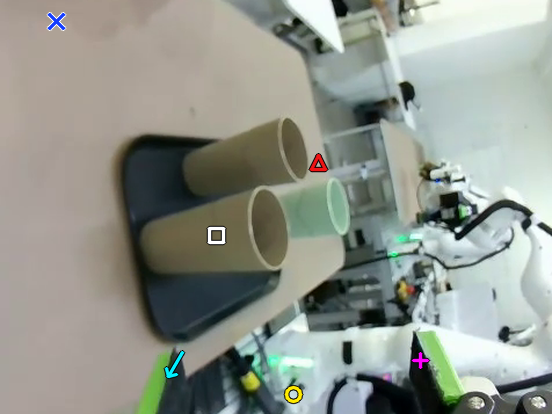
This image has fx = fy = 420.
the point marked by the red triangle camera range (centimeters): 108.6
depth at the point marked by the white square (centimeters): 42.3
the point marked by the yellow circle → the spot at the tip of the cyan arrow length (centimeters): 96.4
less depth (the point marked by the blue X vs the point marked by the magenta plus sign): point marked by the magenta plus sign
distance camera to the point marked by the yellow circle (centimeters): 97.7
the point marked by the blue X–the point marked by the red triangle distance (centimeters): 77.6
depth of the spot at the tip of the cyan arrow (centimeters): 11.1
